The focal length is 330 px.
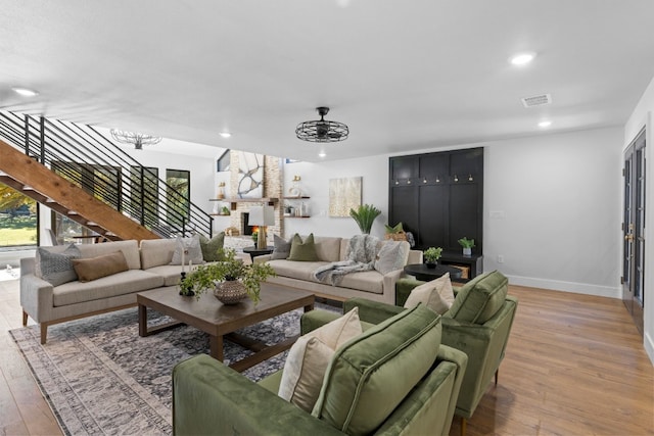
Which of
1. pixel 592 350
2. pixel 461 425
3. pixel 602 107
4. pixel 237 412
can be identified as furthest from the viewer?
pixel 602 107

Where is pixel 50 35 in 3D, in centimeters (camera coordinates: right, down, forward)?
(-183, -121, 222)

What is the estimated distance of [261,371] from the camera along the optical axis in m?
2.55

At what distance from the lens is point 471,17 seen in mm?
2018

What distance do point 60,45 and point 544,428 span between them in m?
4.00

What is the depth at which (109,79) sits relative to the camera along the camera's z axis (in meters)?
3.00

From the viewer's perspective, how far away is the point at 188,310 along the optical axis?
2711mm

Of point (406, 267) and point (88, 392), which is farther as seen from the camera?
point (406, 267)

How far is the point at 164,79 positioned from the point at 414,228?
493 cm

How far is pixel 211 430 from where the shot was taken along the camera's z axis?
3.93ft

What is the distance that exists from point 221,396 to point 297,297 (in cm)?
193

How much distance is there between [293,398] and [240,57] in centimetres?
240

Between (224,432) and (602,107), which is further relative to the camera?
(602,107)

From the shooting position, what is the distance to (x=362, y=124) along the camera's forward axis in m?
4.54

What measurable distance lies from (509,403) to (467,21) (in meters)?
2.45

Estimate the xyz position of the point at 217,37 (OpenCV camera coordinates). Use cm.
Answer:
(-74, -123, 227)

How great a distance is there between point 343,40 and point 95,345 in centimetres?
331

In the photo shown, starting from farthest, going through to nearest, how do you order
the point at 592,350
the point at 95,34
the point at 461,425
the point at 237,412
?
the point at 592,350 > the point at 95,34 > the point at 461,425 > the point at 237,412

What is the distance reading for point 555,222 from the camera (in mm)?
5070

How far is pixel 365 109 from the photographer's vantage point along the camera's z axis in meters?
3.90

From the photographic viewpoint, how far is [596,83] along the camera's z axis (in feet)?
10.0

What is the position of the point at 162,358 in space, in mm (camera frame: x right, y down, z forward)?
(-1349, 1160, 2754)

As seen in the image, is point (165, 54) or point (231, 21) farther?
point (165, 54)
